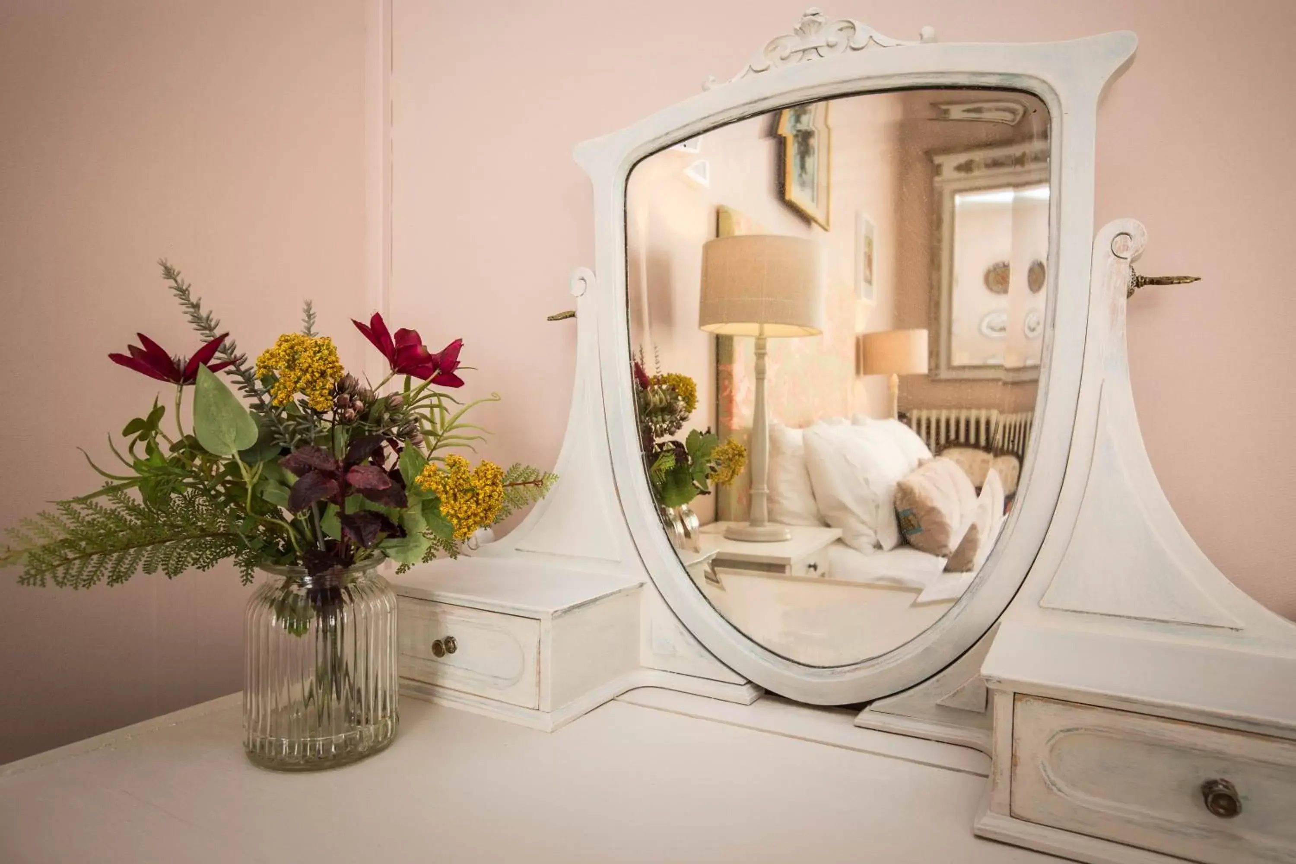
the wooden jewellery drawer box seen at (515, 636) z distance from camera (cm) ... 79.4
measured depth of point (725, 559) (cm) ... 84.4
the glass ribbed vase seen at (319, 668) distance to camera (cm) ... 70.1
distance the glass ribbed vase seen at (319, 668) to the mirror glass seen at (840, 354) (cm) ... 48.3
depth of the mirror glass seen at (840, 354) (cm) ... 78.3
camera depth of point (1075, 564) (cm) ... 71.0
